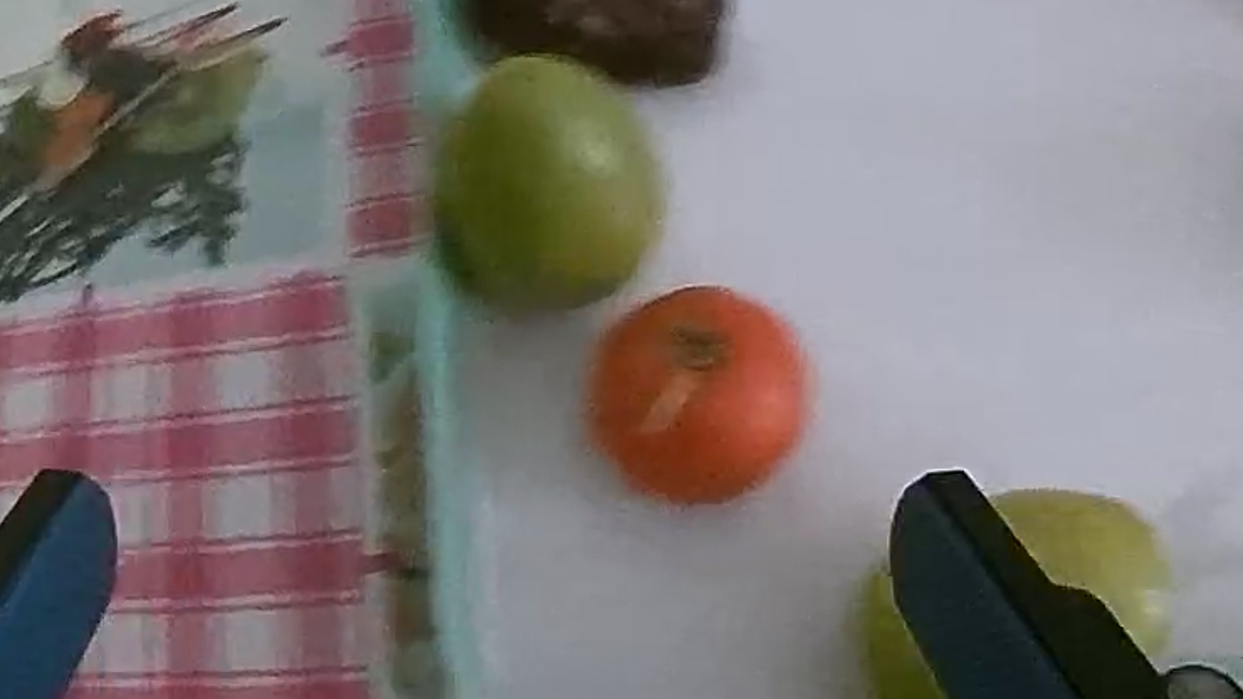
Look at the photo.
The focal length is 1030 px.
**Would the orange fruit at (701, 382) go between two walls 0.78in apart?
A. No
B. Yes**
A. No

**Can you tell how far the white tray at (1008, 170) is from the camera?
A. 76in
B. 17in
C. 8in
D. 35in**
C. 8in

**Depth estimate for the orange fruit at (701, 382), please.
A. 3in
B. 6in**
B. 6in

